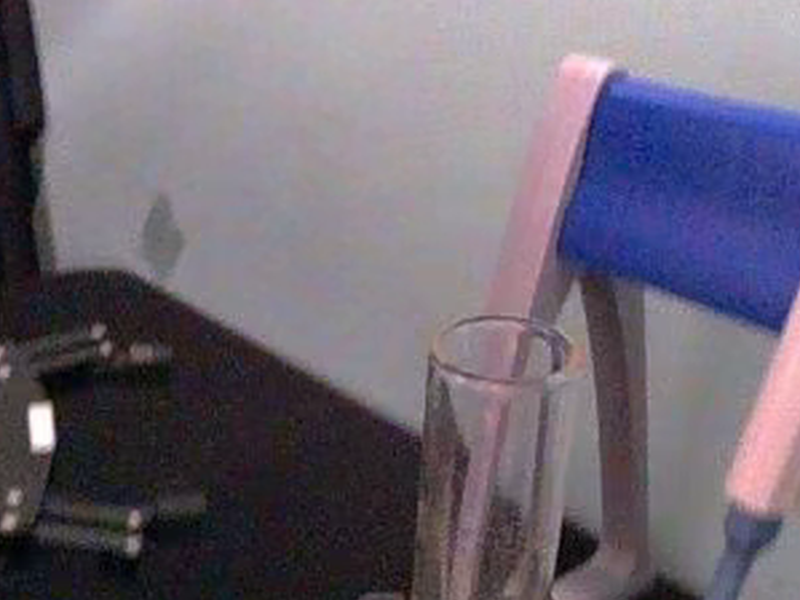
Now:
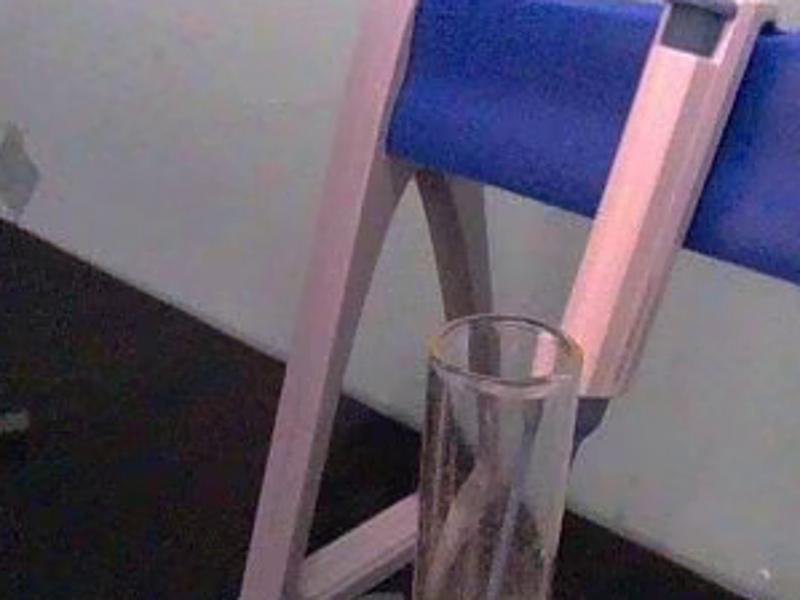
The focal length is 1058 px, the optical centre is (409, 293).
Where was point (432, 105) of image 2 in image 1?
[606, 212]
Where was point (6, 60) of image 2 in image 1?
[161, 135]
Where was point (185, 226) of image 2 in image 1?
[329, 301]
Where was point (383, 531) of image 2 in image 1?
out of view
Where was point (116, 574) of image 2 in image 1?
out of view
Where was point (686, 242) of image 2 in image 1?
out of view
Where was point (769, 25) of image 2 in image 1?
out of view
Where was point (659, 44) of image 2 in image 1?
out of view
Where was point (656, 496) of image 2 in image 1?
out of view
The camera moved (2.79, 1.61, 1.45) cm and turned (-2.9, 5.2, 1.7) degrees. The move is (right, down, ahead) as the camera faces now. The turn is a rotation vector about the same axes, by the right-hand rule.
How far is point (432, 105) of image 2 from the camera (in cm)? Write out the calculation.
In image 1: (606, 212)
Lens distortion: small
Corrected for the turn = (606, 212) rotated by (2.9, -5.2, -1.7) degrees = (506, 155)
Shift in x = 506 - 432 = 74 px
Pixels from centre = 506 - 409 = 97 px
Depth = (focal length × move right - pixels from centre × move ahead) / shift = (1058 × 2.79 - 97 × 1.45) / 74 = (2951.82 - 140.65) / 74 = 2811.17 / 74 = 38.0 cm
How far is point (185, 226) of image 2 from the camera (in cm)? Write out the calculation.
In image 1: (329, 301)
Lens distortion: small
Corrected for the turn = (329, 301) rotated by (2.9, -5.2, -1.7) degrees = (231, 251)
Shift in x = 231 - 185 = 46 px
Pixels from centre = 231 - 409 = -178 px
Depth = (focal length × move right - pixels from centre × move ahead) / shift = (1058 × 2.79 - (-178) × 1.45) / 46 = (2951.82 - (-258.1)) / 46 = 3209.92 / 46 = 69.8 cm
